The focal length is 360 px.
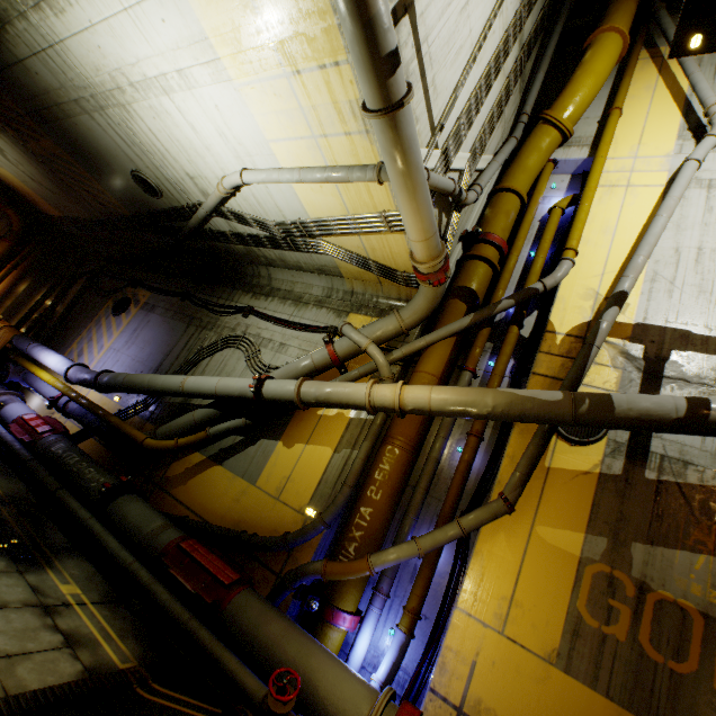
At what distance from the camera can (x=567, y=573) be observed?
16.6 feet

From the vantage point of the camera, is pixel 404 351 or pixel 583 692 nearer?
pixel 583 692

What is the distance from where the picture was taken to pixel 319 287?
31.7 feet

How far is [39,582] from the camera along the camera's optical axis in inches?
182

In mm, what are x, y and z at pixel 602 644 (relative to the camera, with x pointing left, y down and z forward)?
(-3118, 3651, 4600)

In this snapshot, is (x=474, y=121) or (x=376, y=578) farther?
(x=474, y=121)

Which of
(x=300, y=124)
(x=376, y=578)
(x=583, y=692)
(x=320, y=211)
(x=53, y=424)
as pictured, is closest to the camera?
(x=583, y=692)

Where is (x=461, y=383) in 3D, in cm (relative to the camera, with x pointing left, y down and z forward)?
(-201, 50, 704)

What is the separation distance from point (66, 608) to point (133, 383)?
204 inches

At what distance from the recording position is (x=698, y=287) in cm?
634

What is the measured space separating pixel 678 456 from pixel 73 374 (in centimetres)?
1312

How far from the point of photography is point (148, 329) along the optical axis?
11.6m

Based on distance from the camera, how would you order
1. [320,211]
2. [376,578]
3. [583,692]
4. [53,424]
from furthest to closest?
[53,424] → [320,211] → [376,578] → [583,692]

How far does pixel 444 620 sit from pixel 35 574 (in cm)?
576

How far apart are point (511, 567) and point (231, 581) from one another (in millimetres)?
4209

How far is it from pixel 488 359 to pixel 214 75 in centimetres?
686

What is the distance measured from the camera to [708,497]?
16.2ft

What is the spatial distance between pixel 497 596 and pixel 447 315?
16.2 feet

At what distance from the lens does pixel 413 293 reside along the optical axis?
8.16 m

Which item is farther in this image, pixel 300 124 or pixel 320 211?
pixel 320 211

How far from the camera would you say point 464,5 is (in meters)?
6.03

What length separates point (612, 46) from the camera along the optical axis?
27.4 feet

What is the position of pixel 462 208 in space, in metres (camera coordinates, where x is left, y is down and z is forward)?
(-2.24, -3.21, 7.77)
